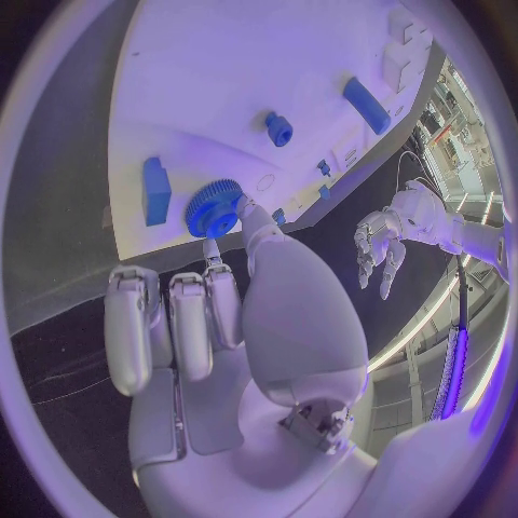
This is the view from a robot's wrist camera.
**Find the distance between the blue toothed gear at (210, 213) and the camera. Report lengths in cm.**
The camera is 12.0 centimeters from the blue toothed gear at (210, 213).

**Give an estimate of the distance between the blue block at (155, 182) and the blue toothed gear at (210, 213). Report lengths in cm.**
They're about 6.2 centimeters apart.

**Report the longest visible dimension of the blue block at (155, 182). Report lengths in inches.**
around 1.2 inches

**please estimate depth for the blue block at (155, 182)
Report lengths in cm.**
It's roughly 6.0 centimeters from the lens.

